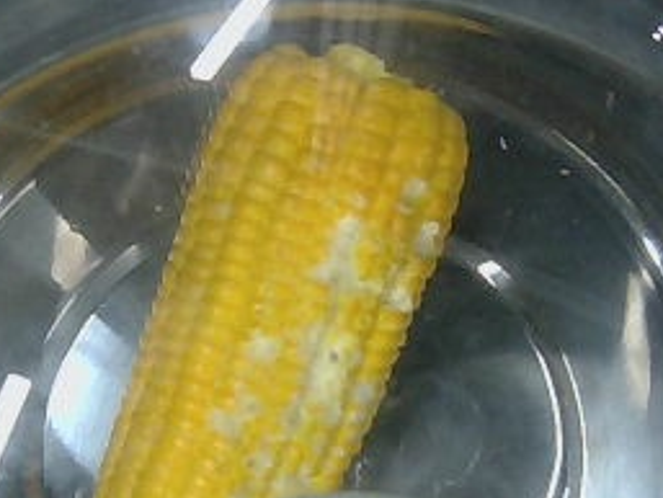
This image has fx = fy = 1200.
1. I need to know: is the spot at pixel [416, 488] nearer the camera than the spot at pixel [91, 135] is? Write 1 for yes and 0 for no.
0
2. 100 mm — is the spot at pixel [292, 463] closer than that to the camera? Write 1 for yes and 0 for no.
0
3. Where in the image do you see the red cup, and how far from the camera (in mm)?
I can't find the red cup in this picture.
4. At which pixel can you see the corn, and how far away, in mm?
[256, 398], 227 mm
